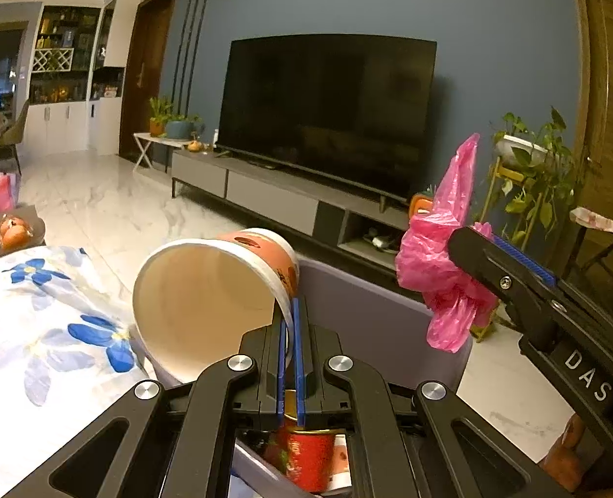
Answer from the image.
(1) Which object has the greater depth, the spot at [58, 363] or the white marble floor at [108, 210]?
Solution: white marble floor at [108, 210]
(2) Which one is closer to the lens, the spot at [494, 155] or the spot at [70, 85], in this image?
Solution: spot at [494, 155]
(3) What distance is the spot at [228, 309] from the camera at? In cm, please. Round it. Just the number.
Solution: 15
